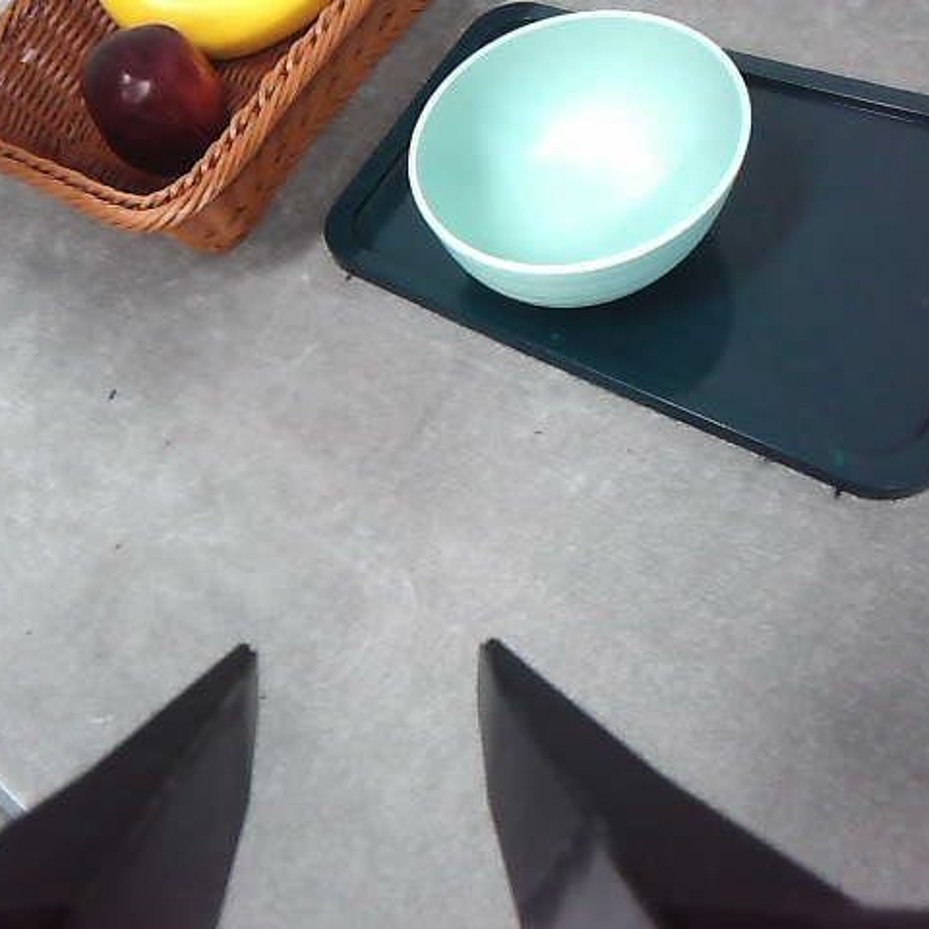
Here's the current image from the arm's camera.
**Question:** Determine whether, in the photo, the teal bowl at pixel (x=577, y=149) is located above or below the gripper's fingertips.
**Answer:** Above.

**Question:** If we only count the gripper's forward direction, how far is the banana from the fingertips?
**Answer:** Approximately 37.4 centimetres.

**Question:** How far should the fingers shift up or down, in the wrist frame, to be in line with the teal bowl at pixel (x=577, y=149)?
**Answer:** Up by 6.1 centimetres.

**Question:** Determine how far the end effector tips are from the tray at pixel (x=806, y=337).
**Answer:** Approximately 26.3 centimetres.

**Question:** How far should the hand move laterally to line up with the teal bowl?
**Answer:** Right by 8.9 centimetres.

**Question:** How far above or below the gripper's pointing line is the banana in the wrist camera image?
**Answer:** Up by 11.4 centimetres.

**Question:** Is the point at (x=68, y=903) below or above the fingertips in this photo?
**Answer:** Below.

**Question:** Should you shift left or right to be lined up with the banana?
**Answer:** Left.

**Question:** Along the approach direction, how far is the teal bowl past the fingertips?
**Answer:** Approximately 28.6 centimetres.

